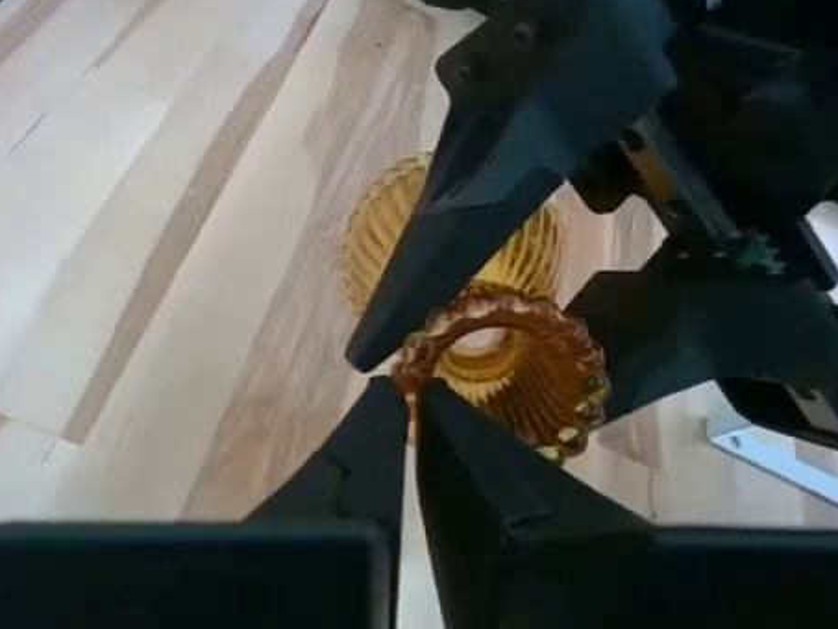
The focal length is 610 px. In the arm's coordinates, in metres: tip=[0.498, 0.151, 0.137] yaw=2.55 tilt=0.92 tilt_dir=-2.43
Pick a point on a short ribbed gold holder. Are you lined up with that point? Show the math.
Short ribbed gold holder: pixel (476, 367)
Where the gripper would land if lowered vertically: (256, 528)
Gap right in the image ≈ 0.013 m
Gap up in the image ≈ 0.008 m
Image right, in the arm's axes = (cos(yaw), sin(yaw)) = (cos(2.55), sin(2.55)) = (-0.830, 0.558)
Image up, in the arm's axes = (-sin(yaw), cos(yaw)) = (-0.558, -0.830)
Move = gap right × image right + gap up × image up = 0.013 × (-0.830, 0.558) + 0.008 × (-0.558, -0.830) = (-0.015, 0.001) m
Goal = tip + move = (0.498, 0.151) + (-0.015, 0.001) = (0.483, 0.152) m
Length of the move = √((-0.015)² + 0.001²) = 0.015 m
Lined up (within 0.02 m)? 0.015 < 0.02, so yes
